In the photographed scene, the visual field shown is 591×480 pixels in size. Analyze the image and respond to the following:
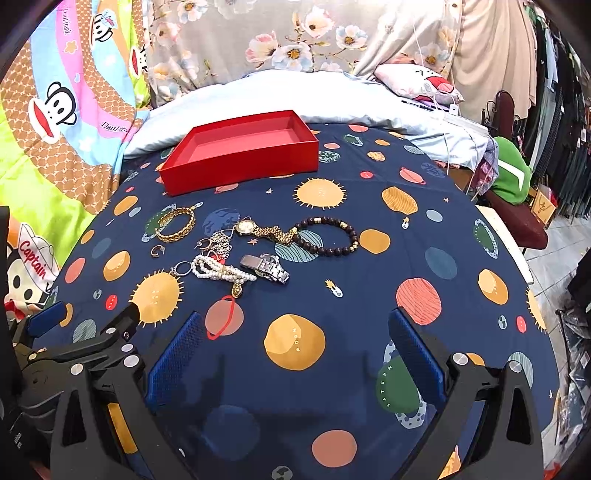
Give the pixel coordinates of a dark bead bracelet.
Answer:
[329,236]

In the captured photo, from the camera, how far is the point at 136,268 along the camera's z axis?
22.5cm

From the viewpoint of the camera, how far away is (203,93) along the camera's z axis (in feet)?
2.904

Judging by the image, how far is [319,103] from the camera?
58.5 centimetres

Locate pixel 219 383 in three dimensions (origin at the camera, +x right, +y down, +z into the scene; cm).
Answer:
(-5.9, 10.2, 14.5)

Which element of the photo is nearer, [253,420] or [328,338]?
[253,420]

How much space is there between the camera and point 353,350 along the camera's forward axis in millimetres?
160

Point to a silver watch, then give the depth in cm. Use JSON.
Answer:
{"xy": [267, 268], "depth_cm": 20.1}

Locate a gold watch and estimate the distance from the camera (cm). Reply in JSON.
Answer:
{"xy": [259, 229], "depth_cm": 25.4}

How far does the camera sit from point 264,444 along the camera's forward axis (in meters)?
0.113

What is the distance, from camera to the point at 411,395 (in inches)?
5.07

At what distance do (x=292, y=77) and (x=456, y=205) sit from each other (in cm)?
108.7

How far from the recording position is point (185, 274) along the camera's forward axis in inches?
8.55

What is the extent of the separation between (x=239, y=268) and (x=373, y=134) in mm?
445

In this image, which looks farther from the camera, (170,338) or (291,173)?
(291,173)

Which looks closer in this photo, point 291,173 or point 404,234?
point 404,234

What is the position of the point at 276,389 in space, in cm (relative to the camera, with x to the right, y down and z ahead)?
(-1.4, 10.1, 14.2)

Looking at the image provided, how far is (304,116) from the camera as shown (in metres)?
0.488

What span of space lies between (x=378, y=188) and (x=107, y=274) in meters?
0.387

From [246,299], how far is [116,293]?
162 mm
